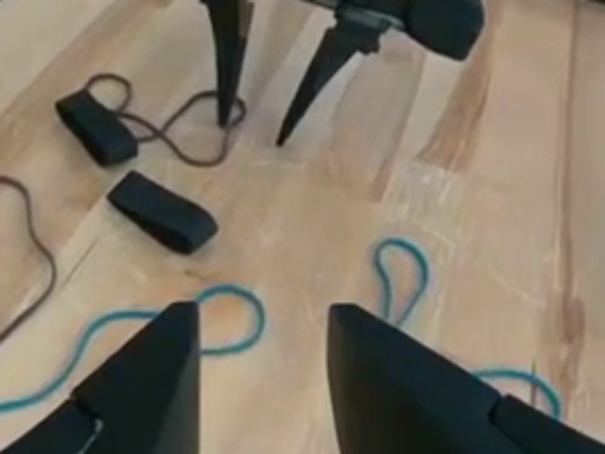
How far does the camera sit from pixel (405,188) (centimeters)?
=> 41.8 centimeters
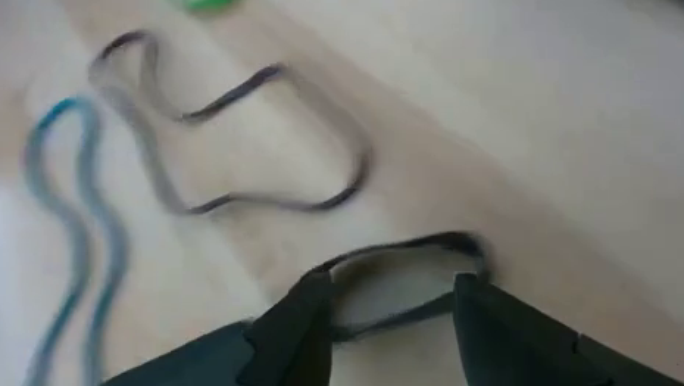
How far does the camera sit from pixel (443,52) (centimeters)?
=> 14.9 centimeters
